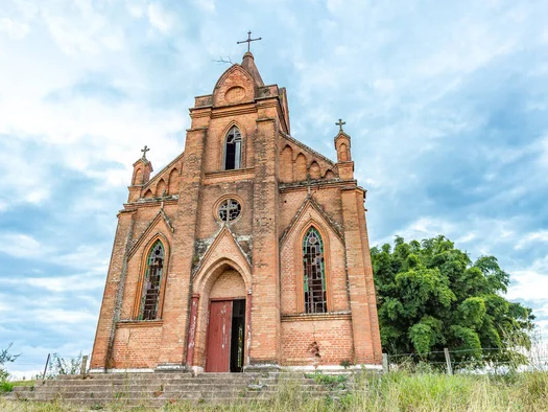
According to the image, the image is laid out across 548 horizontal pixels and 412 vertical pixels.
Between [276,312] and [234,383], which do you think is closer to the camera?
[234,383]

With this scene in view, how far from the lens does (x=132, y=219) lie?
1778 cm

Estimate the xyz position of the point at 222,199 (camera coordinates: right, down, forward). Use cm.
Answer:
(-219, -29, 1699)

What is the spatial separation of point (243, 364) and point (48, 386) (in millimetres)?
6437

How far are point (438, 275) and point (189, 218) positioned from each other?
1316cm

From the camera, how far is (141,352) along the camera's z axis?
15.0 m

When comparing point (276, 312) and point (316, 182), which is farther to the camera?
point (316, 182)

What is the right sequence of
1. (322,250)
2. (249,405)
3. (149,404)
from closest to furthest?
(249,405) < (149,404) < (322,250)

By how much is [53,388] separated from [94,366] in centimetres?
293

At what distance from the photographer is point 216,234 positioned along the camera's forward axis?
16.0 meters

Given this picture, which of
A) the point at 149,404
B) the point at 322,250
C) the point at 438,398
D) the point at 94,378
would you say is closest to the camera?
the point at 438,398

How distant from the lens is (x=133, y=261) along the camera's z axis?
16.9m

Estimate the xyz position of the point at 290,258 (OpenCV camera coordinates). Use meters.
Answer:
(0.65, 2.09, 15.82)

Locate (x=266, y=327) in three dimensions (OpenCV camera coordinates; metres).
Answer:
(-0.26, 4.22, 13.83)

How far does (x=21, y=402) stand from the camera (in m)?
10.7

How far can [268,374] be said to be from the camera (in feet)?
40.5

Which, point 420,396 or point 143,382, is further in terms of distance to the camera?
point 143,382

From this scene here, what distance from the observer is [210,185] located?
57.0 ft

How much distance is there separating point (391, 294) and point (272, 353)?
10.4 metres

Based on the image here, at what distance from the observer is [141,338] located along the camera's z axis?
50.0 ft

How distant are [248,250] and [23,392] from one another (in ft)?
27.8

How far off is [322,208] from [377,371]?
6.51m

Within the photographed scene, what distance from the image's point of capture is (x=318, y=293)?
15084mm
